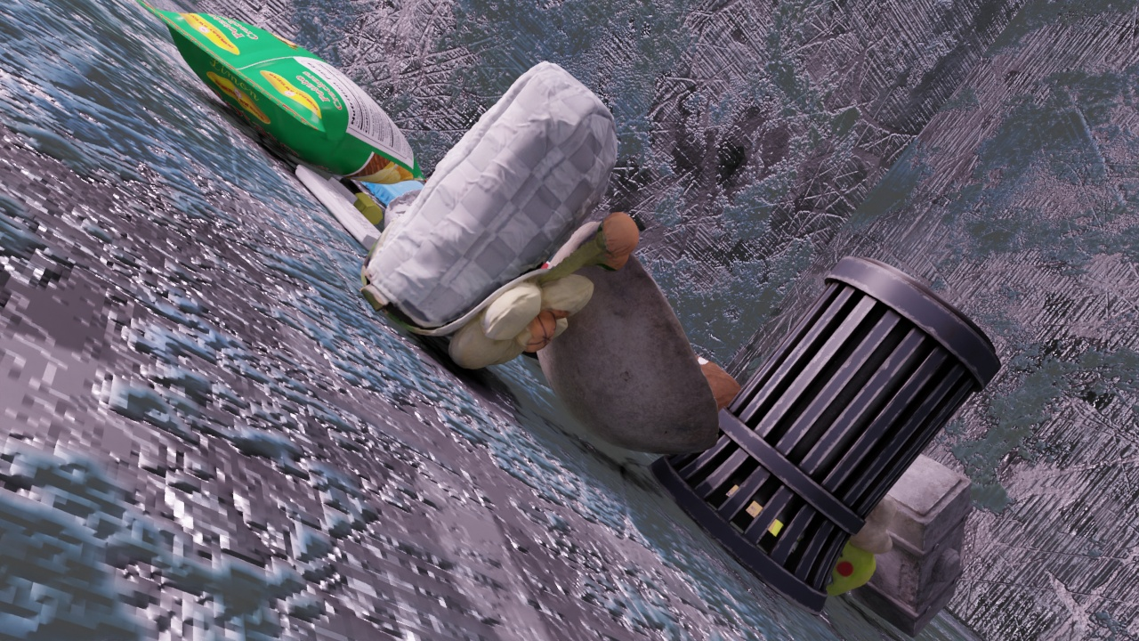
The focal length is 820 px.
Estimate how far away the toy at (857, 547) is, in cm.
70.1
